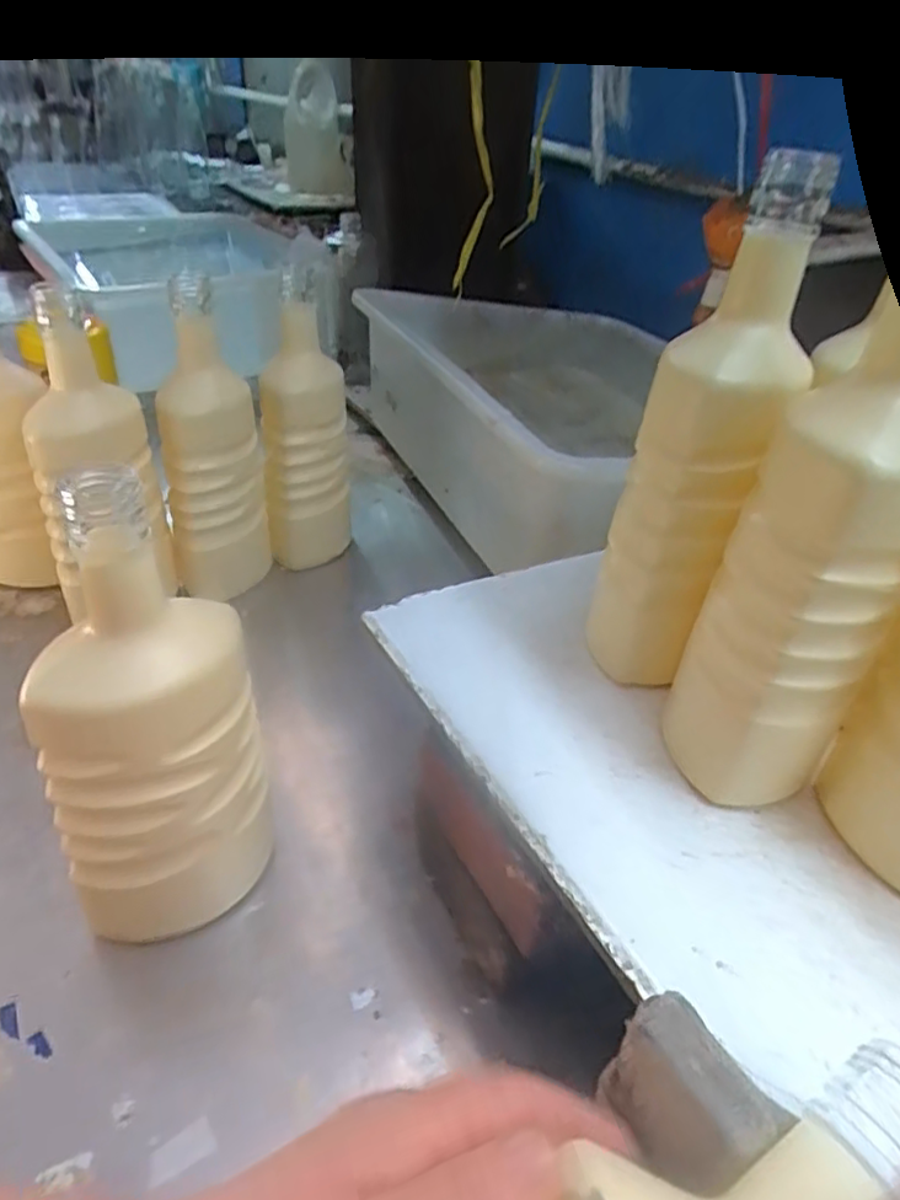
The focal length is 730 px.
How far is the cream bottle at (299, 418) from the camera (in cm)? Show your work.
Endpoints: (293, 267), (313, 568)
Real size ≈ 27.0 cm
Apparent size = √((313 − 293)² + (568 − 267)²) = 302 px
Distance = focal length × real size / apparent size = 730 × 27.0 / 302 = 65.3 cm
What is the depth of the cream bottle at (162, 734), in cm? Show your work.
Endpoints: (95, 469), (180, 935)
Real size ≈ 22.8 cm
Apparent size = √((180 − 95)² + (935 − 469)²) = 474 px
Distance = focal length × real size / apparent size = 730 × 22.8 / 474 = 35.1 cm
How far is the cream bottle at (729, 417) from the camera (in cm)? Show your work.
Endpoints: (837, 155), (598, 667)
Real size ≈ 27.7 cm
Apparent size = √((837 − 598)² + (667 − 155)²) = 565 px
Distance = focal length × real size / apparent size = 730 × 27.7 / 565 = 35.8 cm
